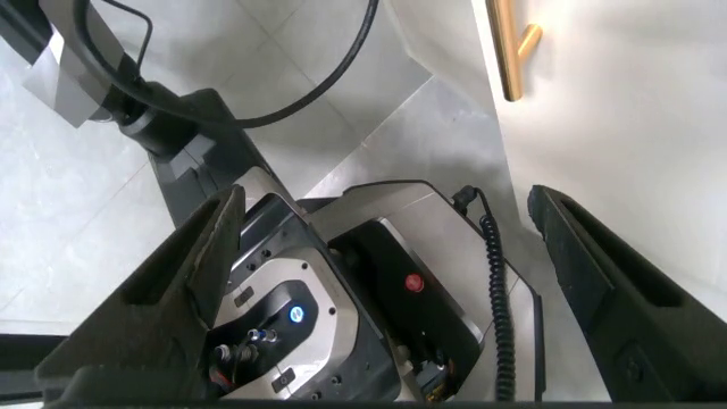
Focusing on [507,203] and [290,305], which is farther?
[507,203]

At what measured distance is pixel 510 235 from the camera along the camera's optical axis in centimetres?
74.9

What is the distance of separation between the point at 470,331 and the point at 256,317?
1.178ft

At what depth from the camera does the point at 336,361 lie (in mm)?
494

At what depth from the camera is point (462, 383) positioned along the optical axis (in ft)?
2.05

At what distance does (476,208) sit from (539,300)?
19.8cm

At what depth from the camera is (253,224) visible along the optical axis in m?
0.55

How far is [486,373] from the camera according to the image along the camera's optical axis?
0.62 metres

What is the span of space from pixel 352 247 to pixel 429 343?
22.6 centimetres

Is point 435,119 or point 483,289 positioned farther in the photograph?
point 435,119

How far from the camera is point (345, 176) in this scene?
992 mm

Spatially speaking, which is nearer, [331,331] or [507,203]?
[331,331]

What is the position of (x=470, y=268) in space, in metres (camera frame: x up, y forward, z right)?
(-0.116, 0.660, 0.194)

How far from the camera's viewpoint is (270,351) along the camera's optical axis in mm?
501

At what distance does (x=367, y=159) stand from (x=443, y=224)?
1.110ft

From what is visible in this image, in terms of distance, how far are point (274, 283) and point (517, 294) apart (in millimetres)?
410

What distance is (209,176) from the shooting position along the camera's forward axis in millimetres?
601

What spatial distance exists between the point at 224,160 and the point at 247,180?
0.219ft

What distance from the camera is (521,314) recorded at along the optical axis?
2.074 feet

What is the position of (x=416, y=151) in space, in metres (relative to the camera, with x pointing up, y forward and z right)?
(0.125, 0.895, 0.131)

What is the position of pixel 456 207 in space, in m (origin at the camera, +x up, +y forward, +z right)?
(-0.007, 0.706, 0.179)
